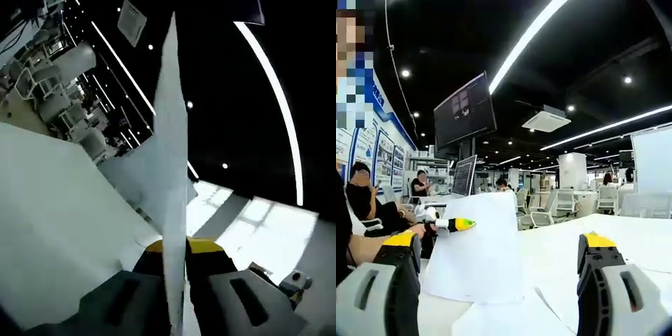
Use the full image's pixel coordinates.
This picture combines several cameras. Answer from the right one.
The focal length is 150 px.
Between the surface at (598,101) and the surface at (497,166), the distance is 3.8m.
Checking the surface at (405,138) against the surface at (497,166), the one with less depth is the surface at (405,138).
The picture puts the surface at (486,202) at a depth of 0.4m.
The surface at (598,101) has a depth from the camera of 2.7m.
The surface at (423,136) appears at a camera distance of 4.7m.
